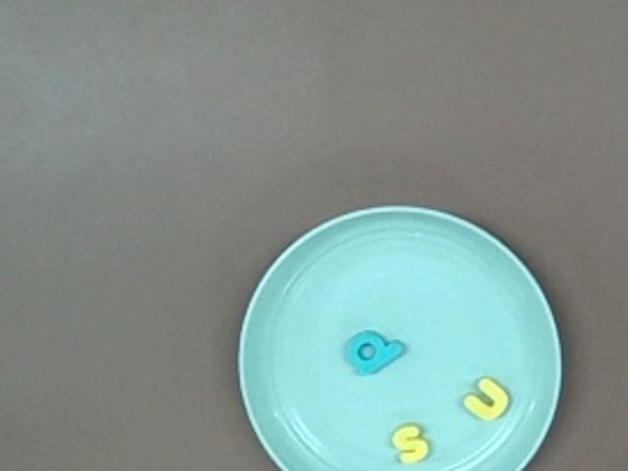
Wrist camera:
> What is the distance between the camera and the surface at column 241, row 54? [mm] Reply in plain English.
The camera is separated from the surface at column 241, row 54 by 578 mm.
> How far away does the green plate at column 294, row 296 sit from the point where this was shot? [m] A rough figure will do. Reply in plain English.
The z-distance from the camera to the green plate at column 294, row 296 is 0.57 m.
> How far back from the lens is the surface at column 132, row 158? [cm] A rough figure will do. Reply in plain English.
Seen from the camera, the surface at column 132, row 158 lies at a depth of 60 cm.
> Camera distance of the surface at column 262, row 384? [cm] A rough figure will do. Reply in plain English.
The range from the camera to the surface at column 262, row 384 is 57 cm.
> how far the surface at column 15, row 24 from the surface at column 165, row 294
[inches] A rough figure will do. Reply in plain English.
As the crow flies, the surface at column 15, row 24 to the surface at column 165, row 294 is 7 in.
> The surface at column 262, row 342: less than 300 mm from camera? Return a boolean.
False
